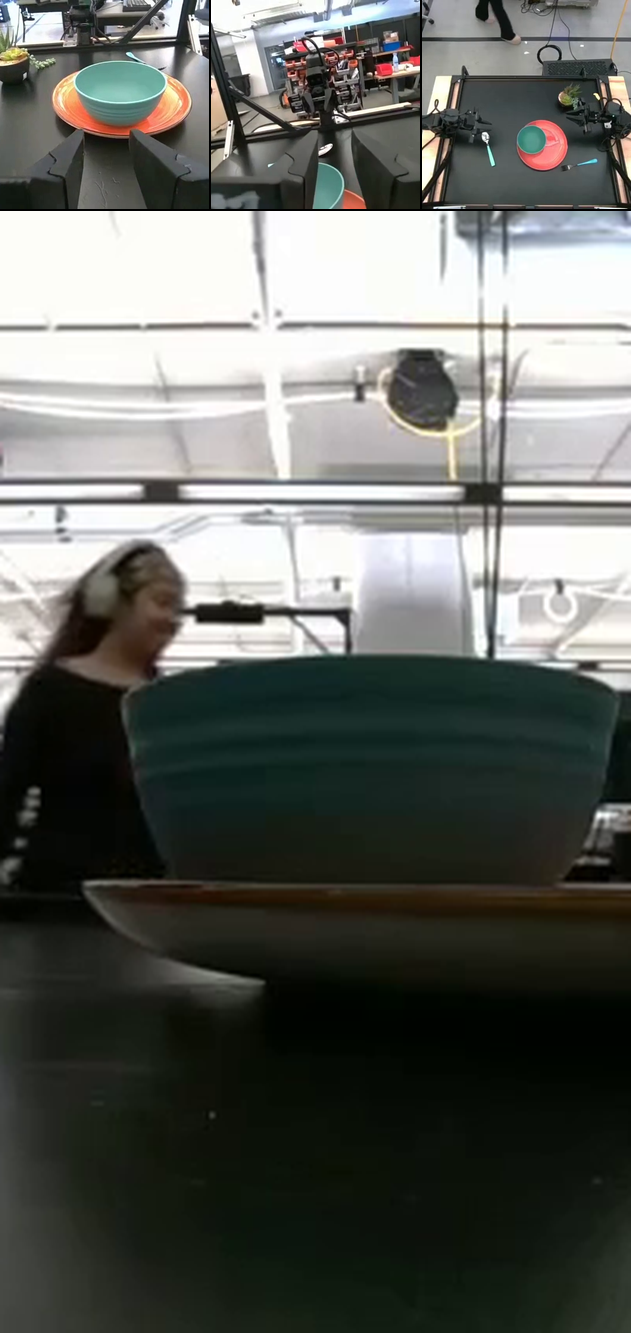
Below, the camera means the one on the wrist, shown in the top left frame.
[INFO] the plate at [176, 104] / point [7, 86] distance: 40.1cm
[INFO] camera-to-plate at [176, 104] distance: 34.8cm
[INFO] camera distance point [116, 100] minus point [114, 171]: 11.6cm
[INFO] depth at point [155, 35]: 80.0cm
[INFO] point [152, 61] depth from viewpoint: 58.6cm
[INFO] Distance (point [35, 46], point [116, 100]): 51.2cm
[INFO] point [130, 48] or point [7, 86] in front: point [7, 86]
